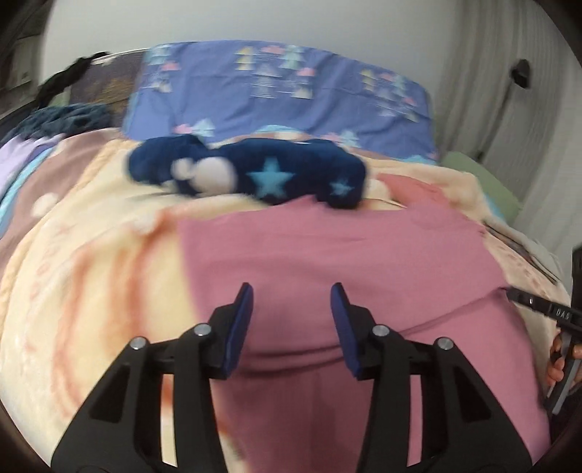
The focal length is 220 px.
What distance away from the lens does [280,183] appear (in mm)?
290

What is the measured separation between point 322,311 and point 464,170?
1.198 meters

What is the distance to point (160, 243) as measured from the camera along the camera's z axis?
20.0cm

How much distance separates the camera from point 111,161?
0.361 metres

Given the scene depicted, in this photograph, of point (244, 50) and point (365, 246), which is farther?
point (244, 50)

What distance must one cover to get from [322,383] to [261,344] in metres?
0.053

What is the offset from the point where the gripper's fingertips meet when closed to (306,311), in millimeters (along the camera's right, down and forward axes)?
(11, 32, 46)

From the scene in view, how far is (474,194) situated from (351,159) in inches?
25.73

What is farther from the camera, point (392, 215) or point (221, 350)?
point (392, 215)

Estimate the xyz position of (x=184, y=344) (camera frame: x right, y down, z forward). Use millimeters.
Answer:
(-39, 40, 65)

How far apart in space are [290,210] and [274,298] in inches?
5.18

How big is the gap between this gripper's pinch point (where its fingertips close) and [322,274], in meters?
0.086

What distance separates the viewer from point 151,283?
165mm

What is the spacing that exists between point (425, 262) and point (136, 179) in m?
0.436

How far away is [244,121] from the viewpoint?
0.787 meters

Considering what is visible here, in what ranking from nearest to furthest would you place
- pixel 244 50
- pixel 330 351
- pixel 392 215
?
pixel 330 351 < pixel 392 215 < pixel 244 50

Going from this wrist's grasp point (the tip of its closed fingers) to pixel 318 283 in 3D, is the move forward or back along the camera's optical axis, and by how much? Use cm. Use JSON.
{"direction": "forward", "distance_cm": 7.1}

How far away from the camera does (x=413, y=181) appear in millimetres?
535

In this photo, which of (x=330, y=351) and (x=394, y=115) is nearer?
(x=330, y=351)

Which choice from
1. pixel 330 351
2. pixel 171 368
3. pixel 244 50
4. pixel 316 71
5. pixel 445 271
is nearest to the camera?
pixel 171 368

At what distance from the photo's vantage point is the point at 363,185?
30.3cm

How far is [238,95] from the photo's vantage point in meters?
0.756

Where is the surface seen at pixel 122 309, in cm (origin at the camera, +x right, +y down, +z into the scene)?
(-14.2, 6.6, 13.7)

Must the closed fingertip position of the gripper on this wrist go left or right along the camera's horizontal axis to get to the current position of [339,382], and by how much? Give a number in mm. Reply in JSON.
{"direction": "right", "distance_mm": 34}

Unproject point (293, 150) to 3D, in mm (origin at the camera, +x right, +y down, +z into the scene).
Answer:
(1, -110, 292)

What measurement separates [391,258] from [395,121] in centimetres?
97.8

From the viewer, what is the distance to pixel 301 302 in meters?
0.183
